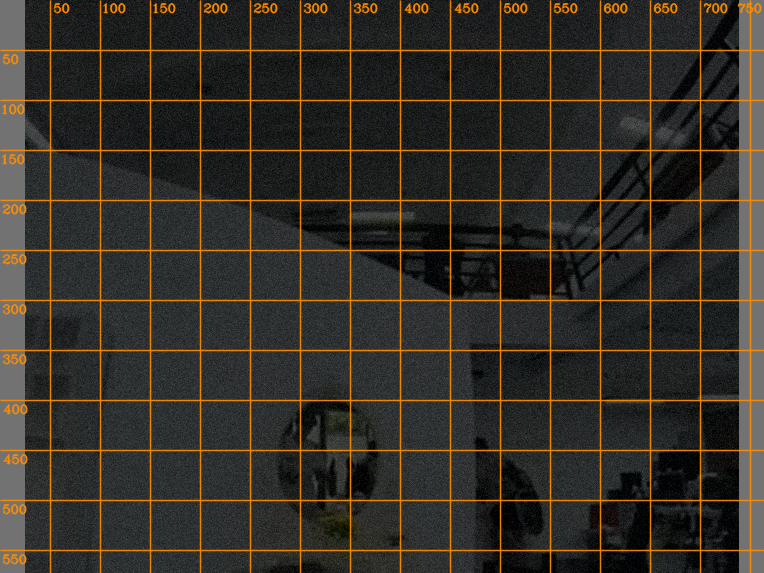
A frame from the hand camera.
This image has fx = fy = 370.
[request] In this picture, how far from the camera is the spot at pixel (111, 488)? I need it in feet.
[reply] 4.1 feet from the camera.
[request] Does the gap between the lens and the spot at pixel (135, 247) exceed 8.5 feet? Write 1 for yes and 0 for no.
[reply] 0
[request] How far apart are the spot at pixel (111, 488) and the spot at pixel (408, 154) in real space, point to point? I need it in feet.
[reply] About 18.9 feet, straight-line.
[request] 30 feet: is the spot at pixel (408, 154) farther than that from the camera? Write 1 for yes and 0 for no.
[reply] 0
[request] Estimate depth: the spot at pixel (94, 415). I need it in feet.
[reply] Looks like 4.5 feet.
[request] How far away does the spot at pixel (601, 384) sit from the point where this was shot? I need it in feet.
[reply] 15.9 feet or so.
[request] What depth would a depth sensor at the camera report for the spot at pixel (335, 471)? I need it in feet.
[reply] I'd say 4.7 feet.
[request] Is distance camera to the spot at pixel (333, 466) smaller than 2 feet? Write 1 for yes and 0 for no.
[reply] 0
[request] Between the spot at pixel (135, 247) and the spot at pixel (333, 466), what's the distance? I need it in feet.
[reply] It comes to 5.4 feet.
